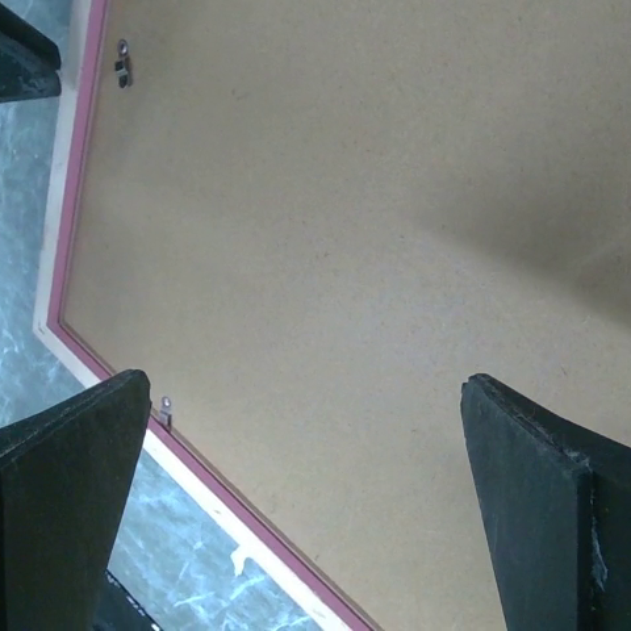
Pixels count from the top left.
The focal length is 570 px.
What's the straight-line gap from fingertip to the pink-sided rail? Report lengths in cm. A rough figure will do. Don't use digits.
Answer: Eighteen centimetres
